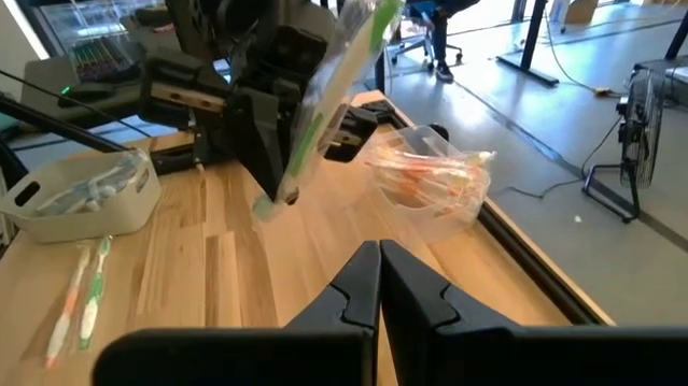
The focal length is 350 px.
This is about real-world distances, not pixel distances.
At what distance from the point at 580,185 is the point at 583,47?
7.433 feet

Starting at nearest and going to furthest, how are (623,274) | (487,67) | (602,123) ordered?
(623,274), (602,123), (487,67)

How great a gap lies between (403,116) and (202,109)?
0.578 meters

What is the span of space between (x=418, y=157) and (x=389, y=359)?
11.39 inches

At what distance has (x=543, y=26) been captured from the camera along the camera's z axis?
11.786ft

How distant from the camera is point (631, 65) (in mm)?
2877

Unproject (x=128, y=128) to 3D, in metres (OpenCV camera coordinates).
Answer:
(-0.539, -0.162, 0.875)

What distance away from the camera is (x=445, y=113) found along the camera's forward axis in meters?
2.566

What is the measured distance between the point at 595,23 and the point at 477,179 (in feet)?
15.459

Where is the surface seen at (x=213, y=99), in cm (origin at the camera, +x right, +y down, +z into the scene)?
(-9.4, -6.8, 25.3)

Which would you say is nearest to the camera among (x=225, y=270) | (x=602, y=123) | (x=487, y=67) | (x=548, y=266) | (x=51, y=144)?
(x=548, y=266)

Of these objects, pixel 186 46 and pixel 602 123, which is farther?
pixel 602 123

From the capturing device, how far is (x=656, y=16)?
3787mm

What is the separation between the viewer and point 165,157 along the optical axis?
0.716 m

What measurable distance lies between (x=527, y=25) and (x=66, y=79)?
4.303 meters

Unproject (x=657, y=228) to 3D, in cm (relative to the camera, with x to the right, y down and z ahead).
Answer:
(142.0, 16.1, 153.7)

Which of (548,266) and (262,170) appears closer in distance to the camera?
(262,170)

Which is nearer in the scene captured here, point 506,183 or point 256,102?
point 256,102

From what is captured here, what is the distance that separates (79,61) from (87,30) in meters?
2.698

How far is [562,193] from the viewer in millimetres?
1777

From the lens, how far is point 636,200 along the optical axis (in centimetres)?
151.0

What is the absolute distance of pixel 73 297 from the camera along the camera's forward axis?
476 mm

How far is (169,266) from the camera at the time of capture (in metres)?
0.509
